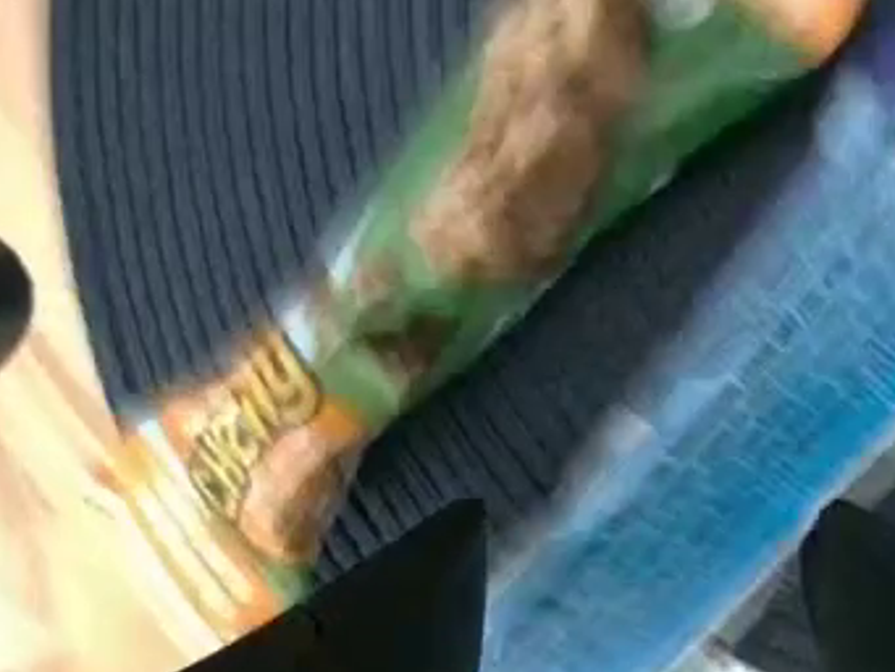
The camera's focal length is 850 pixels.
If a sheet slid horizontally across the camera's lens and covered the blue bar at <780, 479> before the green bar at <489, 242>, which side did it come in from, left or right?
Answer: Right.
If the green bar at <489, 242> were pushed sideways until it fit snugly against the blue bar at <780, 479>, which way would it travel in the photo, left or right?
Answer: Right.
